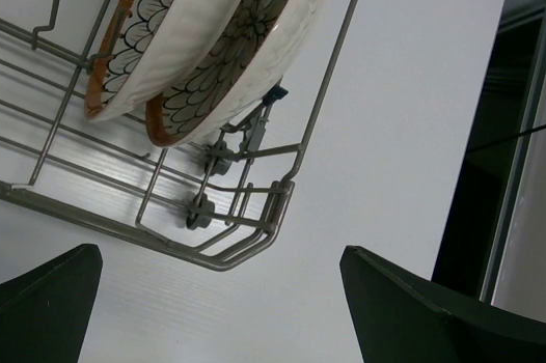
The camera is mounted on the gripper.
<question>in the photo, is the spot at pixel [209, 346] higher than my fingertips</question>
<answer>No</answer>
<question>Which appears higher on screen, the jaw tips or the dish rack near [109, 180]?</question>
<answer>The dish rack near [109, 180]</answer>
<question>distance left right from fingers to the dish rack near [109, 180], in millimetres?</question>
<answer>Left: 96 mm</answer>
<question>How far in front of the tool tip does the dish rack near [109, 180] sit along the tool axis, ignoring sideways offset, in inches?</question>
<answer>6.4 in</answer>
